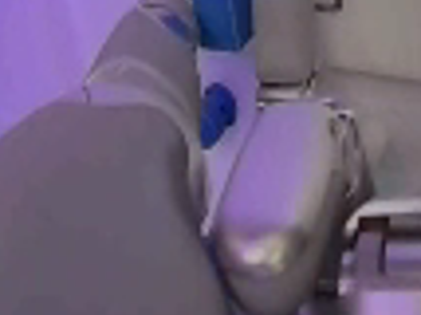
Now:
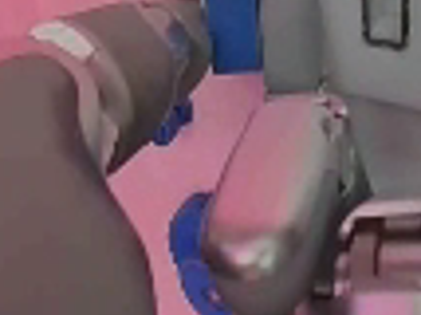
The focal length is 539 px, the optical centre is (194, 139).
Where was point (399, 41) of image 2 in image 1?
out of view
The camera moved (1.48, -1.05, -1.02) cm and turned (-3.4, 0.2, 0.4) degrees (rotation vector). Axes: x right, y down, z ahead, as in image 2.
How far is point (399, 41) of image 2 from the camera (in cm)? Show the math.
In image 1: out of view, so can't triangulate
Estimated depth: about 12.3 cm
